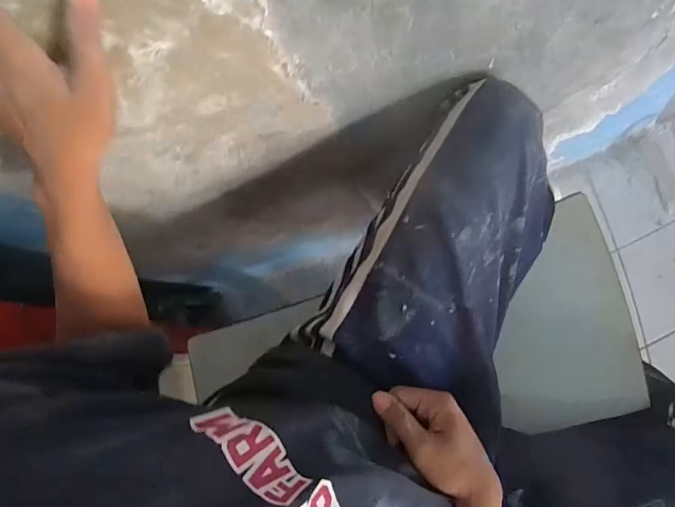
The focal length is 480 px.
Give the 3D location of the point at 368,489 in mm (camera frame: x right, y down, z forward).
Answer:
(30, 161, 302)

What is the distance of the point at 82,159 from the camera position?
0.858 ft

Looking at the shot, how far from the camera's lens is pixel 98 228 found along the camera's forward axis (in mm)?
297

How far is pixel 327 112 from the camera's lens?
0.463 metres

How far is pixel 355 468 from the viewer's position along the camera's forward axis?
0.305 meters

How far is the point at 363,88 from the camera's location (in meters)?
0.445

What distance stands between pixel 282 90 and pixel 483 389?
13.04 inches

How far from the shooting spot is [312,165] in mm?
579

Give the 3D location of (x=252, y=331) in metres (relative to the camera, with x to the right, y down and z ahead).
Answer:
(-0.115, 0.108, 0.648)

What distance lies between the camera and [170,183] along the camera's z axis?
494 millimetres

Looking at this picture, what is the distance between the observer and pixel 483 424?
17.03 inches

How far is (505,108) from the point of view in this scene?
43.8cm

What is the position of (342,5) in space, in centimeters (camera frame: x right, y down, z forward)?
(1.2, -17.9, 31.8)
